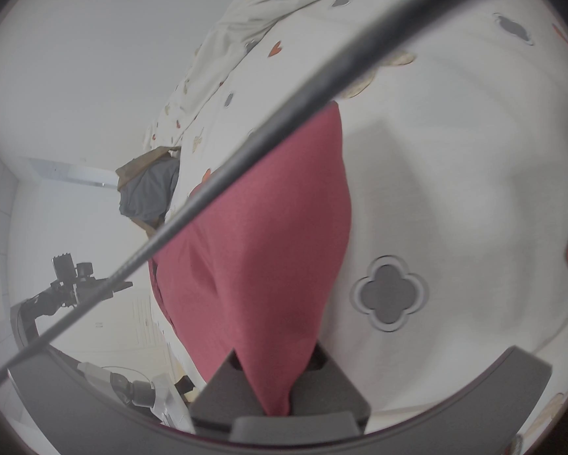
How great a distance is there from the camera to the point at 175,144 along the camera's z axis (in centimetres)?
69.0

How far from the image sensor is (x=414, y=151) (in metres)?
0.09

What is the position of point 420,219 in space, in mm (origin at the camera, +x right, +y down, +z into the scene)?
(82, -4, 86)

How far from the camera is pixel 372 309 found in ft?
0.33

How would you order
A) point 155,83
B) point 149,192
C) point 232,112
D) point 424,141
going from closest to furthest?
point 424,141 → point 232,112 → point 149,192 → point 155,83

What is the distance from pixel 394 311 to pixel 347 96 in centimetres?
17.0

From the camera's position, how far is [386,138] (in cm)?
10.0

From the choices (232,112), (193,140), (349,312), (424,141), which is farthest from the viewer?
(193,140)

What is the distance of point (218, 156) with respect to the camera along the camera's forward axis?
28.5 cm

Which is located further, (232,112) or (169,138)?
(169,138)

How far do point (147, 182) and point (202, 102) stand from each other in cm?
33.7

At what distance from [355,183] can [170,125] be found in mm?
1021

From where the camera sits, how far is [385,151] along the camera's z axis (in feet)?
0.33

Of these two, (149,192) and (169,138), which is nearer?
(149,192)

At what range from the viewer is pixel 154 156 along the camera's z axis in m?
0.50

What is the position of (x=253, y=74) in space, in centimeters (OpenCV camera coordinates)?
(-5.5, -28.0, 23.9)

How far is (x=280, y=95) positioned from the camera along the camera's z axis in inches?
7.12

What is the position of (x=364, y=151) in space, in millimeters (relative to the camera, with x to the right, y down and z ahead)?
(60, -55, 111)

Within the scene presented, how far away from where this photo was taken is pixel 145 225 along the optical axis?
573 millimetres

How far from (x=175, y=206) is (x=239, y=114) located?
405 millimetres

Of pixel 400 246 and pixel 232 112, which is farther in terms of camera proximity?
pixel 232 112

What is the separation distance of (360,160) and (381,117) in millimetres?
38

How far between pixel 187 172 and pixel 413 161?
0.51 metres
